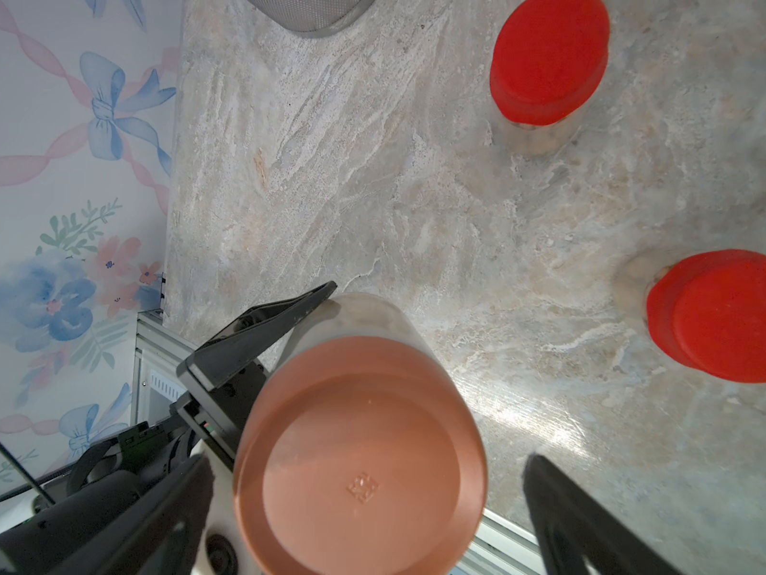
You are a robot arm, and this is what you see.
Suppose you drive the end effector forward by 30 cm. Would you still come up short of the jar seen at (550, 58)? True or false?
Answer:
false
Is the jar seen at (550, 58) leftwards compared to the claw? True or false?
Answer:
false
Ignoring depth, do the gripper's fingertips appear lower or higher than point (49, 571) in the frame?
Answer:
higher
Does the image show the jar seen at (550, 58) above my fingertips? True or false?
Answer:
true
